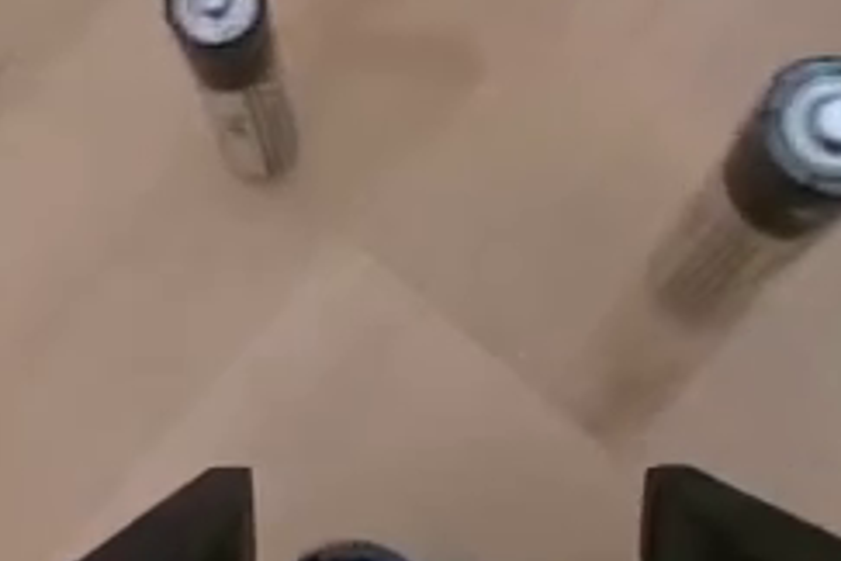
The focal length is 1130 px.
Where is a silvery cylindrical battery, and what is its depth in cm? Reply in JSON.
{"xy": [818, 157], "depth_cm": 10.0}
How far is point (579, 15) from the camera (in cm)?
15.5
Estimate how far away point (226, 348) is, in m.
0.15
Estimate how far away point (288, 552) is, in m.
0.14
